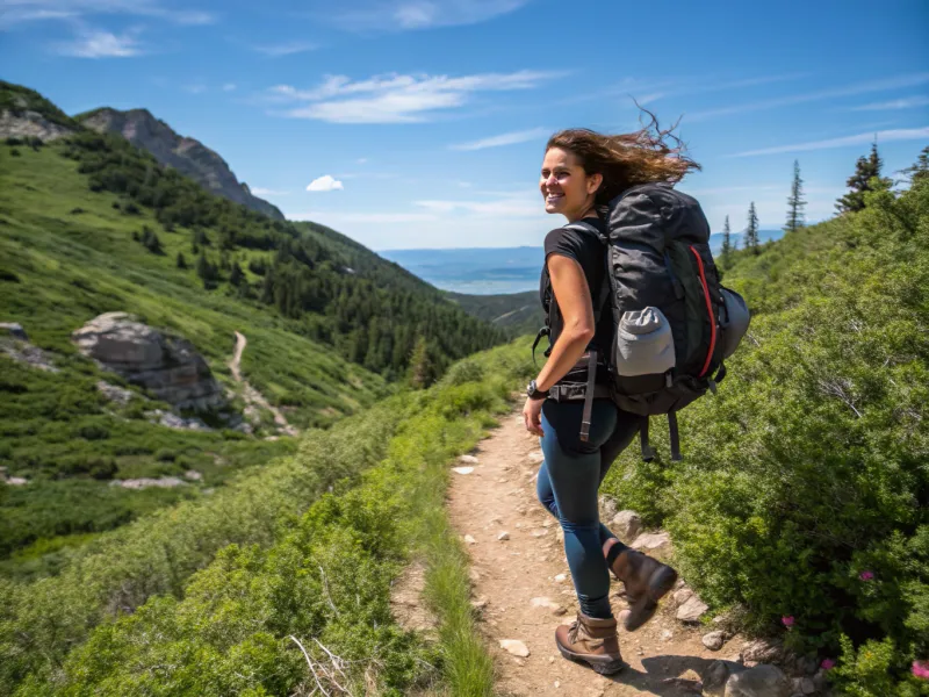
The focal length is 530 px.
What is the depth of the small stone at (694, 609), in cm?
341.6
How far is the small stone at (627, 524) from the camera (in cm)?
462.5
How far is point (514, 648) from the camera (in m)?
3.611
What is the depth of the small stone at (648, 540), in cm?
420.7
